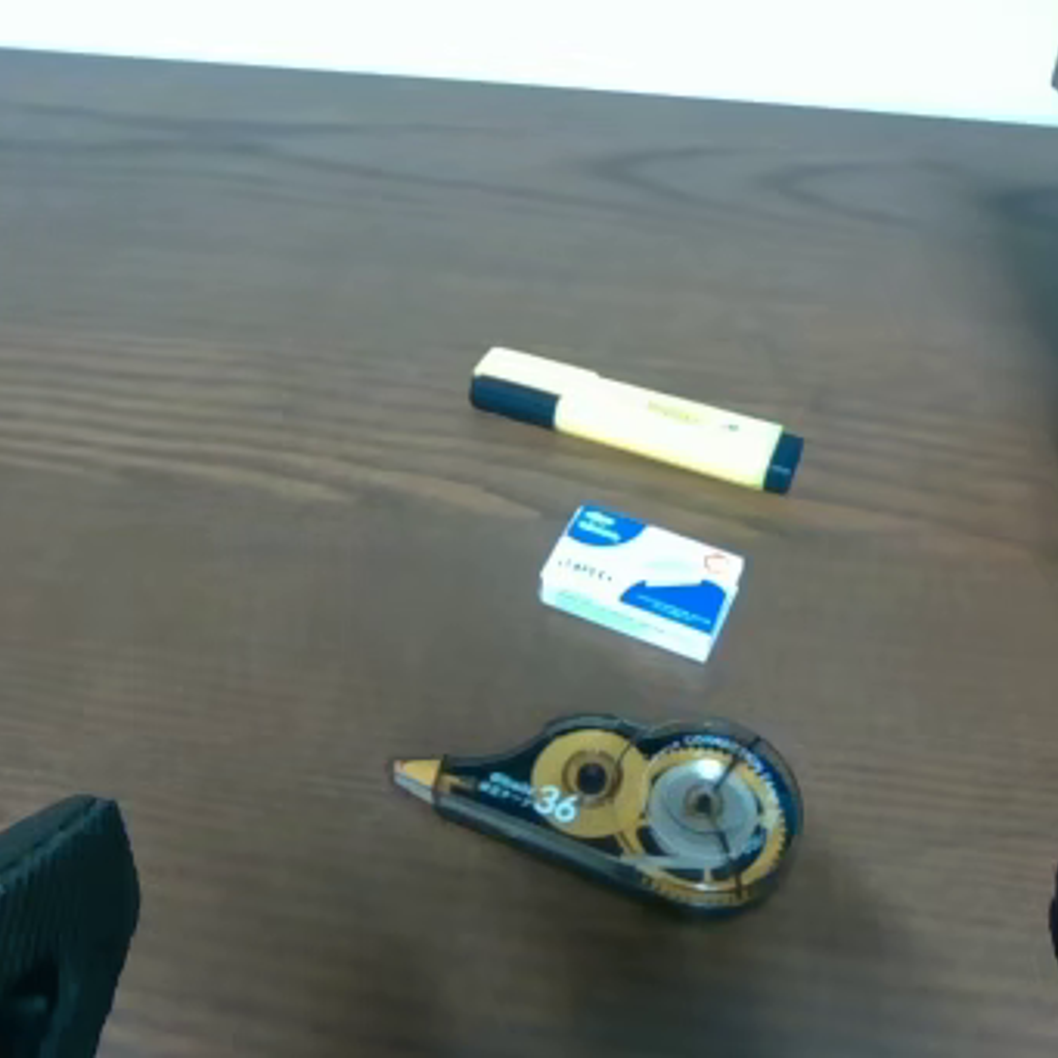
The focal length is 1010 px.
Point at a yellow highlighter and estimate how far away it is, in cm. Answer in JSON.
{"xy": [736, 448], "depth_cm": 33.6}
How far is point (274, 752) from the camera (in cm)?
25.9
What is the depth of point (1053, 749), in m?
0.270
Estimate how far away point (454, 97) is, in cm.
56.3
